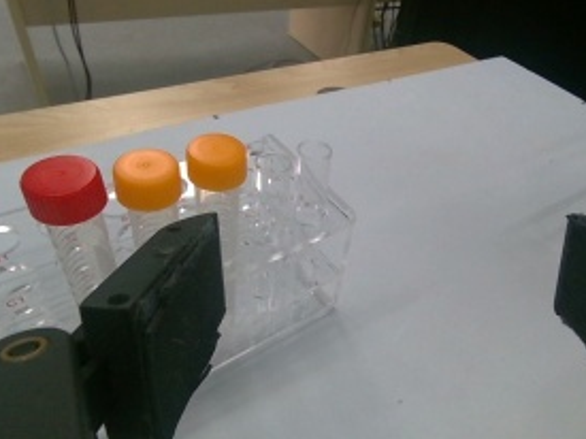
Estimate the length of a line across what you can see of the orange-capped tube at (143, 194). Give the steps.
True span: about 1.9 cm
Edge pixels: (122, 203), (179, 180)
Apparent span = sqrt((179 - 122)^2 + (203 - 180)^2) = 61 px
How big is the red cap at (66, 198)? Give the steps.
True span: about 2.1 cm
Edge pixels: (53, 158), (75, 223)
Apparent span = sqrt((75 - 53)^2 + (223 - 158)^2) = 69 px
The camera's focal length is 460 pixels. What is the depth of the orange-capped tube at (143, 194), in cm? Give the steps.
Depth = focal length * true span / apparent span = 460 * 1.9 / 61 = 14.3 cm
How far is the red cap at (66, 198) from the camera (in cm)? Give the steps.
Depth = focal length * true span / apparent span = 460 * 2.1 / 69 = 14.0 cm
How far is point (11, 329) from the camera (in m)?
0.16
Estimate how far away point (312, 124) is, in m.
0.41
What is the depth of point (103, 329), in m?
0.06
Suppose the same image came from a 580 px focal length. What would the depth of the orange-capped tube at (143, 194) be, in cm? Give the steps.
Depth = focal length * true span / apparent span = 580 * 1.9 / 61 = 18.1 cm
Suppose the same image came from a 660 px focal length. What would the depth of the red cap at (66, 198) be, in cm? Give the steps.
Depth = focal length * true span / apparent span = 660 * 2.1 / 69 = 20.1 cm
